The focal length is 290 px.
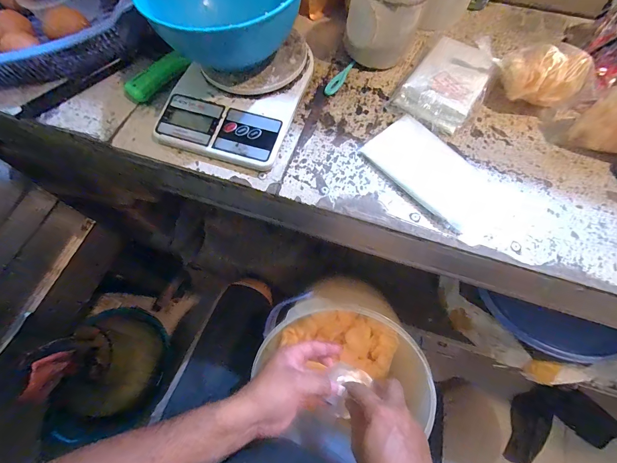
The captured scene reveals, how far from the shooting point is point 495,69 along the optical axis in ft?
1.183

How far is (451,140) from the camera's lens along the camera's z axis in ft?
1.167

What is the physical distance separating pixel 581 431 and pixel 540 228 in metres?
1.045

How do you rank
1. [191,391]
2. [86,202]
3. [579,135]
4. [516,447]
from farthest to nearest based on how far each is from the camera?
1. [516,447]
2. [86,202]
3. [191,391]
4. [579,135]

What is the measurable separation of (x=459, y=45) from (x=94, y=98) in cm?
47.6

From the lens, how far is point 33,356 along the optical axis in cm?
51.8

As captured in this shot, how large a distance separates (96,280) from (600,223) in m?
0.813

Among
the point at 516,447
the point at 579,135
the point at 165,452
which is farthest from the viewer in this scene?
the point at 516,447

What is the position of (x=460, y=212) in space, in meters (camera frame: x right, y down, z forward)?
(0.164, -0.021, 0.317)

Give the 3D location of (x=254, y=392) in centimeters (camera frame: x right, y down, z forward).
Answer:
(-6.1, 18.1, 33.1)

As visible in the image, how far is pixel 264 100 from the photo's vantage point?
0.353 metres

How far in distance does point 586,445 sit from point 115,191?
4.839 ft

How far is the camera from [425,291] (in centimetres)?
65.0

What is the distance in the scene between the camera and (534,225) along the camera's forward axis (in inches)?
12.25

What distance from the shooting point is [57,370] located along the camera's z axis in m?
0.551

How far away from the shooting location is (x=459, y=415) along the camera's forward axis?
533 millimetres

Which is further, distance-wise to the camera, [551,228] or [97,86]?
[97,86]

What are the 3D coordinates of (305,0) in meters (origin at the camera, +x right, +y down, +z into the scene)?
(-0.004, -0.336, 0.427)

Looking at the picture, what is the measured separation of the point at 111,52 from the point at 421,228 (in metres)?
0.449

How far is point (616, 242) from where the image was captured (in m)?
0.304

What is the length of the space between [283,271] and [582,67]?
1.783 ft

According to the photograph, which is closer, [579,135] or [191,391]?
[579,135]

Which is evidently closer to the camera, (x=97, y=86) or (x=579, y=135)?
(x=579, y=135)
